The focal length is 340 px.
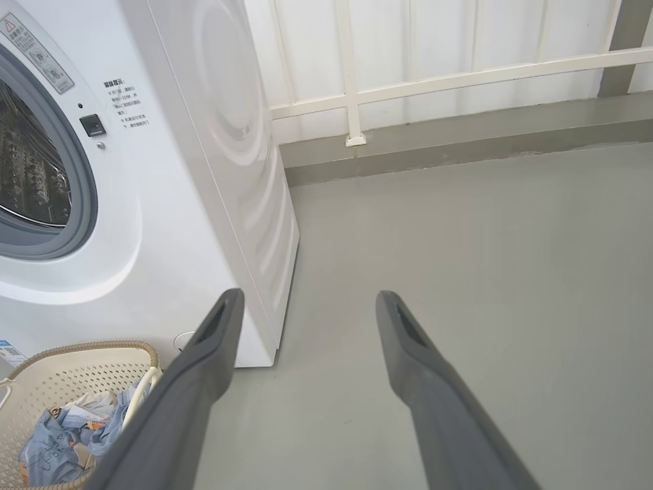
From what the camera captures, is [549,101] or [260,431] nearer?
[260,431]

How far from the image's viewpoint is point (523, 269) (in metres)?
0.691

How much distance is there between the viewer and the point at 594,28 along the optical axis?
984mm

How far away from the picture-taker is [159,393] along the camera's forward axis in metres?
0.063

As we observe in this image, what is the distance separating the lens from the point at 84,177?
14.80 inches

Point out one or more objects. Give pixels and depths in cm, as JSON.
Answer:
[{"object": "railing", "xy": [476, 77], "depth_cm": 105.4}, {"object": "white panelled wall", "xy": [443, 33], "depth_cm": 101.2}]

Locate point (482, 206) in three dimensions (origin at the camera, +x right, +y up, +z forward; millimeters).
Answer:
(393, 97, 882)

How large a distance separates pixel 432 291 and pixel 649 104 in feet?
3.220

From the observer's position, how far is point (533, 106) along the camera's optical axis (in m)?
1.174

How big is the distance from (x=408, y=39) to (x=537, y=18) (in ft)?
1.186

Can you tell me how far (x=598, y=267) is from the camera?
0.662 metres

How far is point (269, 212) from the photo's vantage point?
63.6 centimetres

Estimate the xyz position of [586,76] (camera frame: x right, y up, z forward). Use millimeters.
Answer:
(838, 543, 1113)

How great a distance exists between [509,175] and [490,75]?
1.087 feet

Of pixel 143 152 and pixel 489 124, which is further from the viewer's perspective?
pixel 489 124

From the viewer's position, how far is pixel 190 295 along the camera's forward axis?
18.51 inches

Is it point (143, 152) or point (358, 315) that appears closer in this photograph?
point (143, 152)

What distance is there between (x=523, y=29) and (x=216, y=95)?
1.010 m
